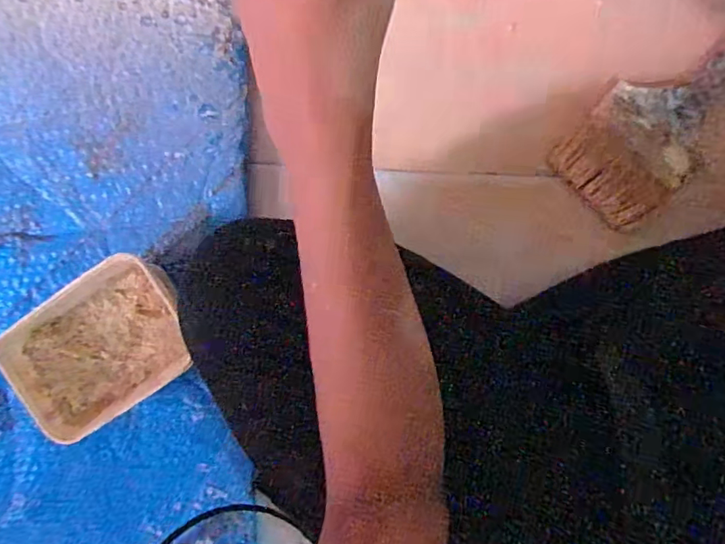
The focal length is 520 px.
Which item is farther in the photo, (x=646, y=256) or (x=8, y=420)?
(x=8, y=420)

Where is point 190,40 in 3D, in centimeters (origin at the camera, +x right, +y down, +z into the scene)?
(-15.2, -20.4, 44.9)

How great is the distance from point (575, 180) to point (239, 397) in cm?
36.9

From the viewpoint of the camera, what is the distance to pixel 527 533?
43.1 centimetres

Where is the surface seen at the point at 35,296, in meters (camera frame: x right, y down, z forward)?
(-0.334, 0.025, 0.508)

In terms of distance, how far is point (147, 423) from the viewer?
1.690 ft

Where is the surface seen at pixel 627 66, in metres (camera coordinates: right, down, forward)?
(0.222, -0.174, 0.453)

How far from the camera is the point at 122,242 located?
0.496 meters

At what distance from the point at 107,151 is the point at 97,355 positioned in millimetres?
196

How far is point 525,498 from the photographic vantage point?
43.8 centimetres

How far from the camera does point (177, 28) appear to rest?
44.7 cm

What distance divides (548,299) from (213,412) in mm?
332

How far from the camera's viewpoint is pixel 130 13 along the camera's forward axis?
444 mm

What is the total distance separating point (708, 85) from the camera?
441 millimetres

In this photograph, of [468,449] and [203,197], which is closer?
[468,449]

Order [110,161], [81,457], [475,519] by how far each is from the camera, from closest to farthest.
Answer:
1. [475,519]
2. [110,161]
3. [81,457]

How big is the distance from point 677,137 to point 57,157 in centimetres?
55.9

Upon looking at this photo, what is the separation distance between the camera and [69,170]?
0.486m

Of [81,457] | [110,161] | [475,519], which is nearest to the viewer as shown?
[475,519]

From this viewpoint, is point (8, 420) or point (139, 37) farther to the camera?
point (8, 420)

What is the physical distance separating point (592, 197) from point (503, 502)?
270mm

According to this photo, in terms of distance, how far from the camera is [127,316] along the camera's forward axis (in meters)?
0.486

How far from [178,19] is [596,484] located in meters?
0.531
